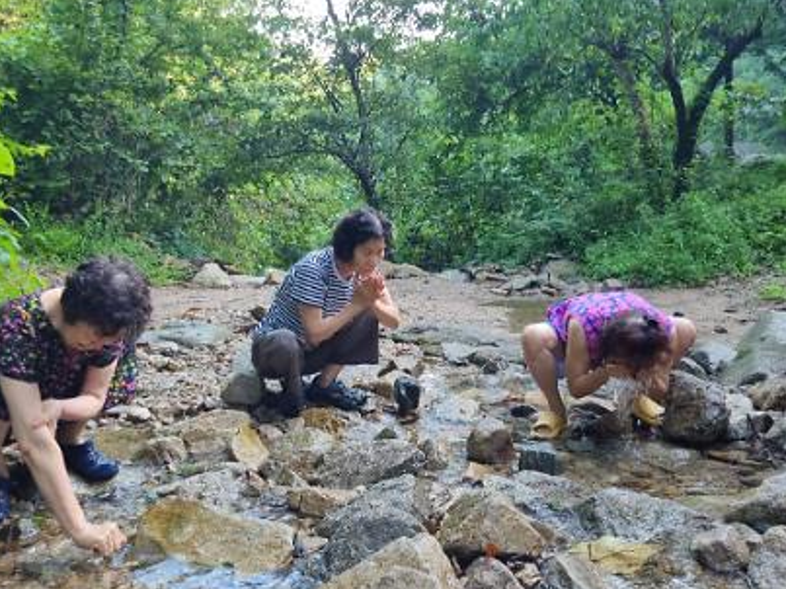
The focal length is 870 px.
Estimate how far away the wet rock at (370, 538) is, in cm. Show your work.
Edge pixels: (323, 570), (421, 521)
Real size ≈ 34.7 cm
Size in pixels = √((421 − 323)² + (570 − 521)²) = 110 px
Distance from the camera = focal length × real size / size in pixels = 870 × 34.7 / 110 = 274.4 cm
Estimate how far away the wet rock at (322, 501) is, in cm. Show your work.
Edge pixels: (287, 491), (355, 498)
Real size ≈ 25.9 cm
Size in pixels = √((355 − 287)² + (498 − 491)²) = 68 px
Distance from the camera = focal length × real size / size in pixels = 870 × 25.9 / 68 = 331.4 cm
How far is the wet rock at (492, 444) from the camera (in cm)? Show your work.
Edge pixels: (466, 441), (513, 441)
Real size ≈ 21.3 cm
Size in pixels = 513 − 466 = 47 px
Distance from the camera = focal length × real size / size in pixels = 870 × 21.3 / 47 = 394.3 cm
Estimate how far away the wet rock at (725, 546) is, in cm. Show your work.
Edge pixels: (691, 542), (759, 542)
Real size ≈ 21.8 cm
Size in pixels = 759 − 691 = 68 px
Distance from the camera = focal length × real size / size in pixels = 870 × 21.8 / 68 = 278.9 cm
